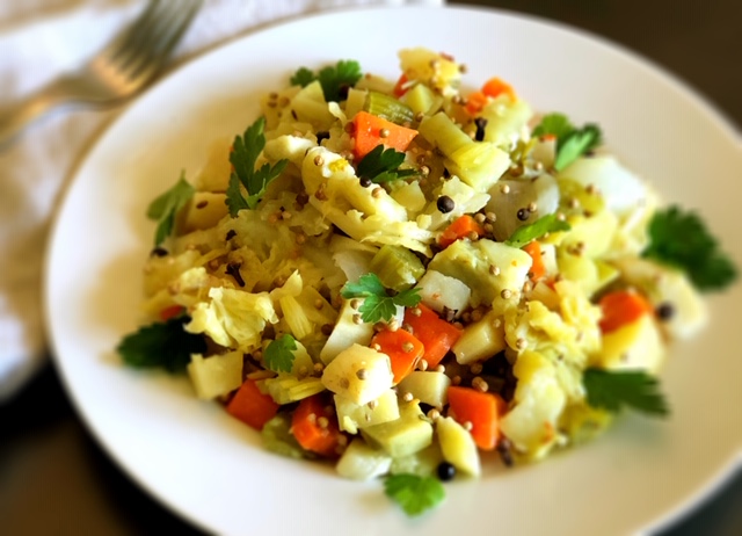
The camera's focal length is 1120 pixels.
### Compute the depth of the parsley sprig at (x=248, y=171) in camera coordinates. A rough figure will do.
33 centimetres.

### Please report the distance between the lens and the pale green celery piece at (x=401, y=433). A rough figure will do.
31 centimetres.

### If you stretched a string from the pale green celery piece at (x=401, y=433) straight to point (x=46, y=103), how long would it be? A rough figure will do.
19 centimetres.

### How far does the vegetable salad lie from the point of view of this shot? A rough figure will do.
32 centimetres.

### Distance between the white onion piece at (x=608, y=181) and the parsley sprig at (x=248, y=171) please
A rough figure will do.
11 centimetres.

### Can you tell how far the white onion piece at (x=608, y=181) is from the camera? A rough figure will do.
35 centimetres.

